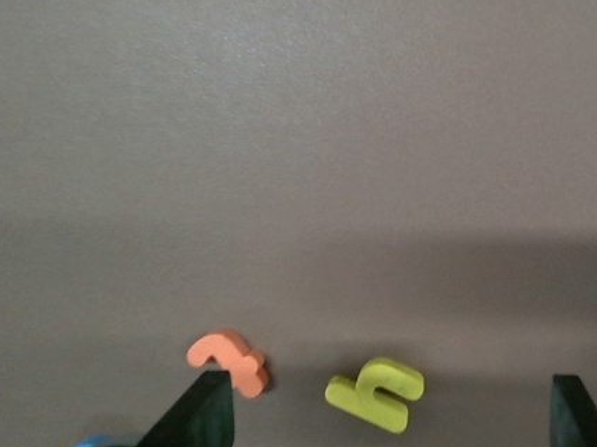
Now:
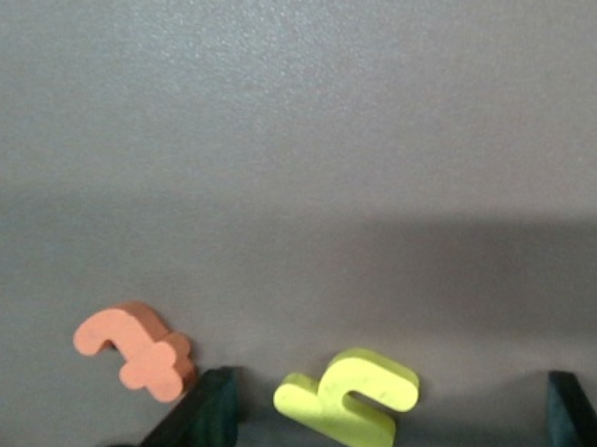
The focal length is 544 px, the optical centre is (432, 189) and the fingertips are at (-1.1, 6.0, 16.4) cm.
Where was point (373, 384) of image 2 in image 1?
[393, 382]
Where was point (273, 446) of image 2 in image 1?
[325, 427]
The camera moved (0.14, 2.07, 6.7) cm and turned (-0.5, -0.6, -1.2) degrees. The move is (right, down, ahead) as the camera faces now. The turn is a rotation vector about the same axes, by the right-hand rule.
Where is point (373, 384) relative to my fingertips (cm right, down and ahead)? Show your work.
Match in image 1: (393, 382)
Lens distortion: small
With the camera's turn undone = (393, 382) rotated by (0.5, 0.6, 1.2) degrees = (395, 376)
Disparity in x = 395 - 373 = 22 px
Pixels from centre = 395 - 432 = -37 px
Depth = (focal length * move right - pixels from centre * move ahead) / disparity = (544 * 0.14 - (-37) * 6.7) / 22 = (76.16 - (-247.9)) / 22 = 324.06 / 22 = 14.7 cm
Right of the camera = (x - centre x) * depth / focal length = (373 - 432) * 14.7 / 544 = -1.6 cm
Down from the camera = (y - centre y) * depth / focal length = (384 - 189) * 14.7 / 544 = 5.3 cm
Offset = (right, down, depth) - fingertips = (-1.6, 5.3, 14.7) - (-1.1, 6.0, 16.4) = (-0.5, -0.7, -1.7) cm
Between the fingers? yes
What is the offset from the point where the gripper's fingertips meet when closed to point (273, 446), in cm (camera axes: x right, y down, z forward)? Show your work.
Match in image 1: (325, 427)
Lens distortion: small
With the camera's turn undone = (325, 427) rotated by (0.5, 0.6, 1.2) degrees = (326, 419)
Disparity in x = 326 - 273 = 53 px
Pixels from centre = 326 - 432 = -106 px
Depth = (focal length * move right - pixels from centre * move ahead) / disparity = (544 * 0.14 - (-106) * 6.7) / 53 = (76.16 - (-710.2)) / 53 = 786.36 / 53 = 14.8 cm
Right of the camera = (x - centre x) * depth / focal length = (273 - 432) * 14.8 / 544 = -4.3 cm
Down from the camera = (y - centre y) * depth / focal length = (446 - 189) * 14.8 / 544 = 7.0 cm
Offset = (right, down, depth) - fingertips = (-4.3, 7.0, 14.8) - (-1.1, 6.0, 16.4) = (-3.2, 1.0, -1.6) cm
Between the fingers? maybe
